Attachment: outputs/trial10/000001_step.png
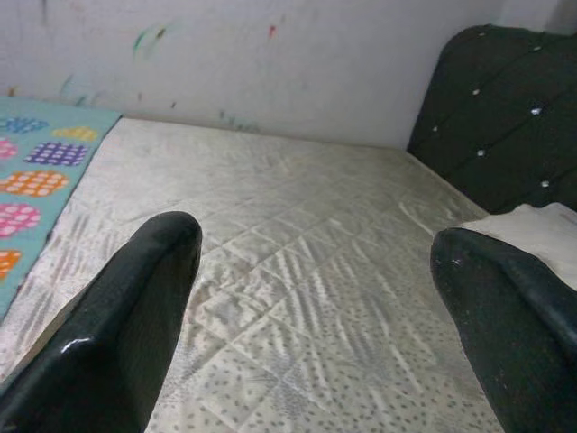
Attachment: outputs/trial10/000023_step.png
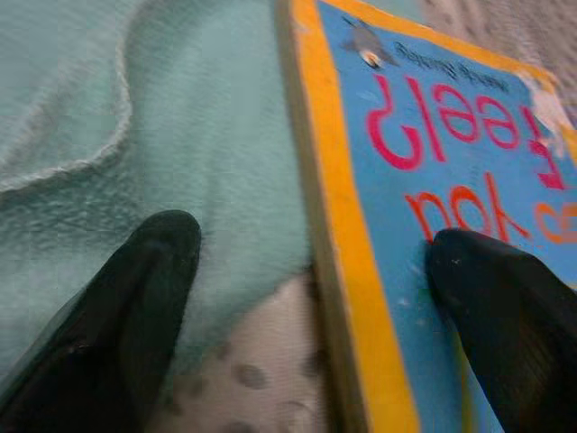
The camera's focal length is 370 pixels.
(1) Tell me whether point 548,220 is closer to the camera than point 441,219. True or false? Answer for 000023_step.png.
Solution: False
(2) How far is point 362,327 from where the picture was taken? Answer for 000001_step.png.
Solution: 65.7 cm
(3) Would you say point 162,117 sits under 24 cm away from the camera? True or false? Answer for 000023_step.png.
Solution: True
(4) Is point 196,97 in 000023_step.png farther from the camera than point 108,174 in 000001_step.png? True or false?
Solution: False
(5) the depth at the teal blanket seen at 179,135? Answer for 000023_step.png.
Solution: 10.0 cm
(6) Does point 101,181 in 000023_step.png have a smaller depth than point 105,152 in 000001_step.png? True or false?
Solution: True
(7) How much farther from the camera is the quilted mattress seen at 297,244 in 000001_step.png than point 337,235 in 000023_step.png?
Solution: 74.9 cm
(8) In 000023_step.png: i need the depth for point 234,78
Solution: 11.3 cm
